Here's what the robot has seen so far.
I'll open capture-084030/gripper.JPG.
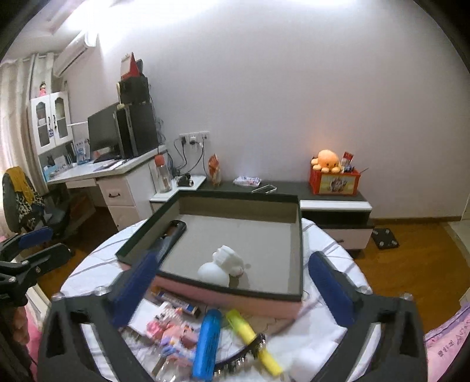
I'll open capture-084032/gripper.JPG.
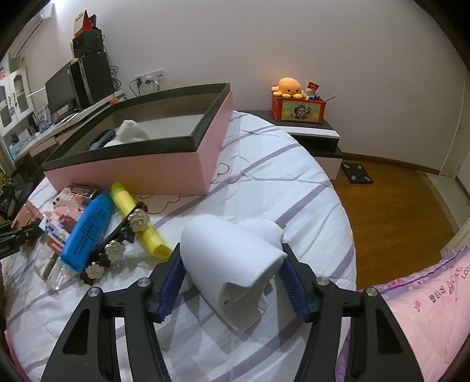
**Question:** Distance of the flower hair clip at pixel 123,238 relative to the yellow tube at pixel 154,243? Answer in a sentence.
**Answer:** In the real scene, the yellow tube at pixel 154,243 and the flower hair clip at pixel 123,238 are separated by 2.6 centimeters, point to point.

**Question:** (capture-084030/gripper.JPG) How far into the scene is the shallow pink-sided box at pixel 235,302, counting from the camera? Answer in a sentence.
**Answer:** The depth at the shallow pink-sided box at pixel 235,302 is 19.5 centimeters.

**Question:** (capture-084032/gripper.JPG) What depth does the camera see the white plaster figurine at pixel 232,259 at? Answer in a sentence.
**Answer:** The white plaster figurine at pixel 232,259 sits 7.1 centimeters from the camera.

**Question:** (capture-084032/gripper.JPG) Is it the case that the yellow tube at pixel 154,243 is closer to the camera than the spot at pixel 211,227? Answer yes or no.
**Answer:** no

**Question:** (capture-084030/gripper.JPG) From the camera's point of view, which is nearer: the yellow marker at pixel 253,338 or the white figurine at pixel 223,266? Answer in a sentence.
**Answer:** In the comparison between the yellow marker at pixel 253,338 and the white figurine at pixel 223,266, the closer to the camera is the yellow marker.

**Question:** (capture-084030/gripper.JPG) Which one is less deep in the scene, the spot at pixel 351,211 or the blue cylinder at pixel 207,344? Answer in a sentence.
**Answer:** Out of the spot at pixel 351,211 and the blue cylinder at pixel 207,344, closest to the camera is the blue cylinder at pixel 207,344.

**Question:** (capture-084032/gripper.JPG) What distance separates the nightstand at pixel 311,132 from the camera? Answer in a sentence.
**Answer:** The nightstand at pixel 311,132 lies at roughly 90.9 centimeters from the camera.

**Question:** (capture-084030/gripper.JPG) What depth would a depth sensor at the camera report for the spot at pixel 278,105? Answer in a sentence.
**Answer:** Measured from the camera, the spot at pixel 278,105 is 105.9 centimeters away.

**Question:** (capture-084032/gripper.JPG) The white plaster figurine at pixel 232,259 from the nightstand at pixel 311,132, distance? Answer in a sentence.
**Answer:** The estimated distance from the nightstand at pixel 311,132 to the white plaster figurine at pixel 232,259 is 104.1 centimeters.

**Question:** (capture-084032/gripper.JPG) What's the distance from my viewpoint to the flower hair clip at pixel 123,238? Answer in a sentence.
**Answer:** The distance from the camera to the flower hair clip at pixel 123,238 is 11.2 centimeters.

